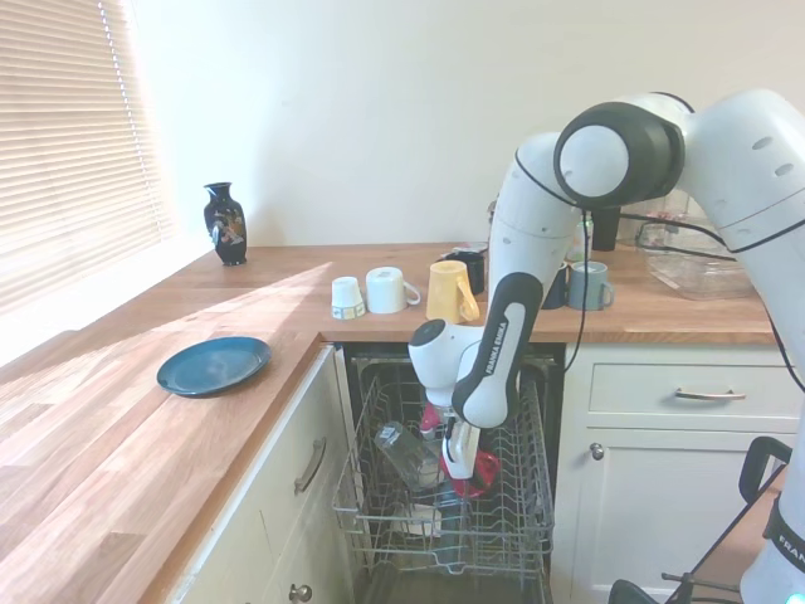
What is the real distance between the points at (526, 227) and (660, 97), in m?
0.196
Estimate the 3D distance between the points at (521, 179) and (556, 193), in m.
0.046
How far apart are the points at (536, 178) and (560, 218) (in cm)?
5.9
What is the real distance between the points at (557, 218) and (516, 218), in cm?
5.0
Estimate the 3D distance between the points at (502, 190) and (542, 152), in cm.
7.5
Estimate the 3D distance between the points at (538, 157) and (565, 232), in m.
0.102
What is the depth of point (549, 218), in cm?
61.3
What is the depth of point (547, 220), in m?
0.615
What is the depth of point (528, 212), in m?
0.616
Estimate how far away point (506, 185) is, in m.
0.637
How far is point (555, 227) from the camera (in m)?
0.620
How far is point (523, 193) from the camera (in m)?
0.611
